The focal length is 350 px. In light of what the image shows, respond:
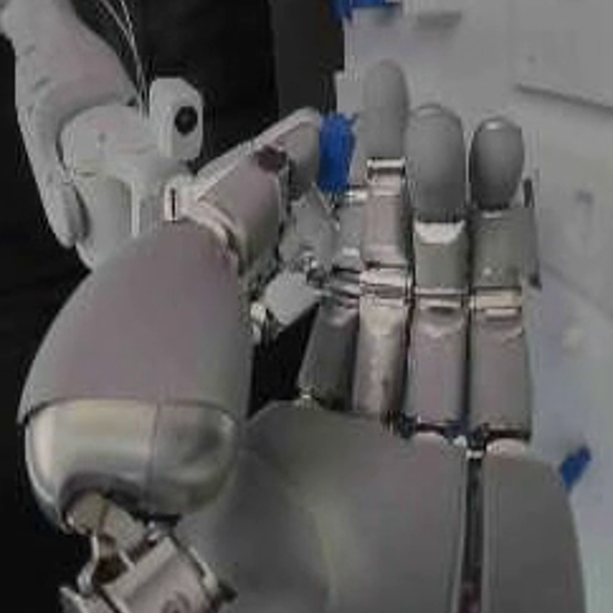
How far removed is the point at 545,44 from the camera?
0.11m

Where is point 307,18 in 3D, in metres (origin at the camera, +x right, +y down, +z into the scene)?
(0.005, -0.295, 0.375)

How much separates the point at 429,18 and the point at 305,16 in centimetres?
27.4

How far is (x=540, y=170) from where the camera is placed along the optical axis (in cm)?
13.2

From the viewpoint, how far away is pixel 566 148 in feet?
0.38

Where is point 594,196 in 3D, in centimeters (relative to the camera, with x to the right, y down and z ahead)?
(11.7, -2.8, 10.8)

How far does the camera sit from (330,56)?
34.2cm

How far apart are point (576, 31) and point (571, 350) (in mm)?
115

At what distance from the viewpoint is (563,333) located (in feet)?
0.47

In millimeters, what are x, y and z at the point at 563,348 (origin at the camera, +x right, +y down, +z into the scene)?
(126, 23, 145)

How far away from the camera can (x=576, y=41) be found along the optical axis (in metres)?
0.09

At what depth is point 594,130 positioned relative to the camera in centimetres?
10.1

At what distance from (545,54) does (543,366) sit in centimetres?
12.3

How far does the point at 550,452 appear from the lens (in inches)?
6.41

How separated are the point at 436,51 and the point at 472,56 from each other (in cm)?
3.3

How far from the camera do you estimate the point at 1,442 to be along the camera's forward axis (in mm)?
756
